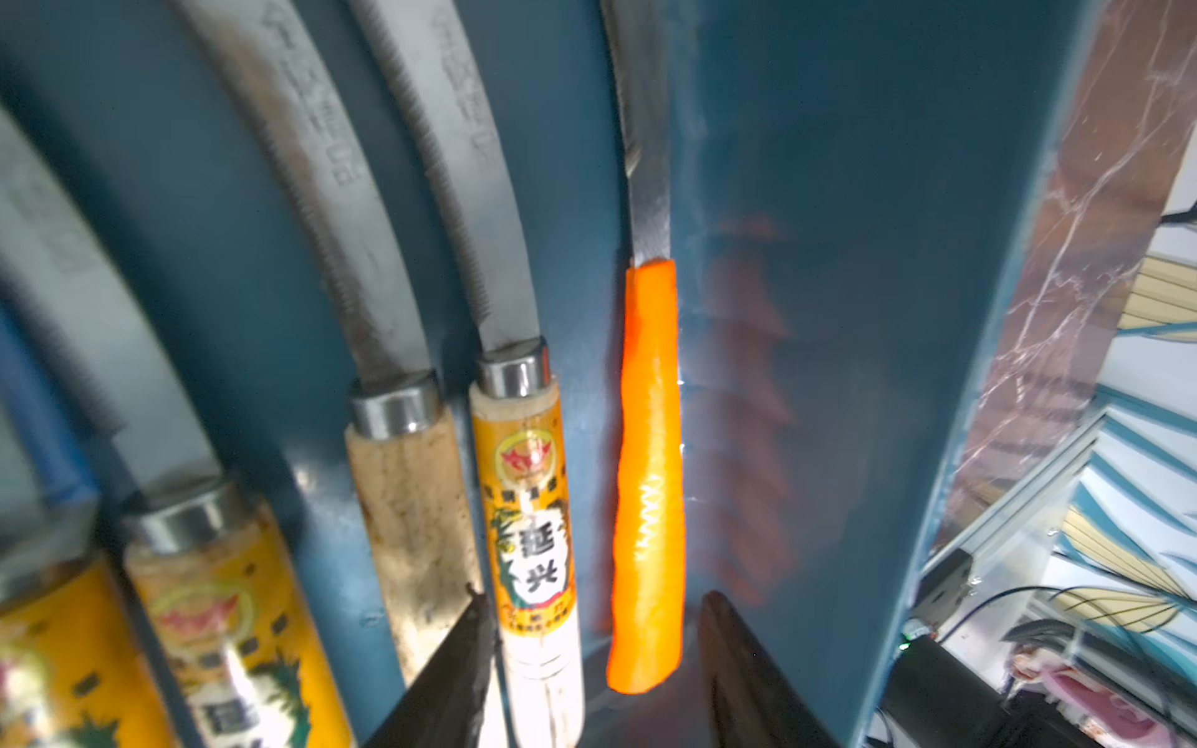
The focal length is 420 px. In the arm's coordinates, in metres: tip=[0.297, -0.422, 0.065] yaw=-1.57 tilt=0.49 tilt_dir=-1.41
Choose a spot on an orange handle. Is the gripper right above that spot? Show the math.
Orange handle: at (650, 518)
Going straight down, the gripper lands at: (564, 550)
Error right in the picture ~ 0.032 m
Error up in the picture ~ -0.009 m, ignoring height (the point only appears above the landing spot because of the viewpoint)
Picture right, in the arm's axes = (cos(yaw), sin(yaw)) = (cos(-1.57), sin(-1.57)) = (0.001, -1.000)
Picture up, in the arm's axes = (-sin(yaw), cos(yaw)) = (1.000, 0.001)
Move = error right * picture right + error up * picture up = 0.032 * (0.001, -1.000) + (-0.009) * (1.000, 0.001) = (-0.009, -0.032) m
Target = tip + move = (0.297, -0.422) + (-0.009, -0.032) = (0.288, -0.454) m
Distance to move = sqrt((-0.009)**2 + (-0.032)**2) = 0.033 m
Lined up (within 0.02 m)? 0.033 >= 0.02, so no
